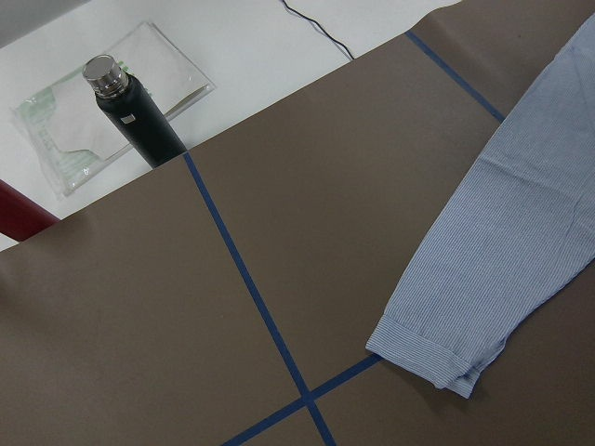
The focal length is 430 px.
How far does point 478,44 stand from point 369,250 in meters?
0.35

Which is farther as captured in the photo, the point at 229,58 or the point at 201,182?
the point at 229,58

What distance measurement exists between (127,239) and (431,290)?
1.224 feet

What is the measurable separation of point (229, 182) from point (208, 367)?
0.766ft

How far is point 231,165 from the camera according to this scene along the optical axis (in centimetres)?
57.8

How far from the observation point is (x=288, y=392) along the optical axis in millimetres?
428

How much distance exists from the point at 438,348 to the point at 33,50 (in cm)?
102.2

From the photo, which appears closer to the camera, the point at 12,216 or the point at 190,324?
the point at 190,324

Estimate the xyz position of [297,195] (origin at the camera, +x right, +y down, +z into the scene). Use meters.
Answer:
(0.000, -0.037, 0.537)

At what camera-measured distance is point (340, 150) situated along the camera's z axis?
1.828 ft

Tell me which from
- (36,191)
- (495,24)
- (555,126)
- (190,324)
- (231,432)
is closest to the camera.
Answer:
(231,432)

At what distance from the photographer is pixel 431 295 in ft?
1.46

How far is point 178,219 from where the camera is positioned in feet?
1.81

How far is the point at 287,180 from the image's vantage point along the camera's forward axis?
55.0 centimetres

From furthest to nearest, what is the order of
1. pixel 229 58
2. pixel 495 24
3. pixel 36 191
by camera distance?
pixel 229 58
pixel 36 191
pixel 495 24

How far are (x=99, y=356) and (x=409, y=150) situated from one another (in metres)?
0.44

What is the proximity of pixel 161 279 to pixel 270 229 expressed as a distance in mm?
142

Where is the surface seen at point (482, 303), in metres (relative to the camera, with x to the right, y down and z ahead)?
(0.185, 0.078, 0.433)

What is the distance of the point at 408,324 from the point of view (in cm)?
43.4

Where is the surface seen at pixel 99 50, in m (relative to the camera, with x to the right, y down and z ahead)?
(-0.414, -0.366, 0.902)

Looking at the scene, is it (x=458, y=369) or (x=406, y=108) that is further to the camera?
(x=406, y=108)

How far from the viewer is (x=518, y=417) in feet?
1.25

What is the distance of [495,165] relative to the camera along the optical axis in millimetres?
505
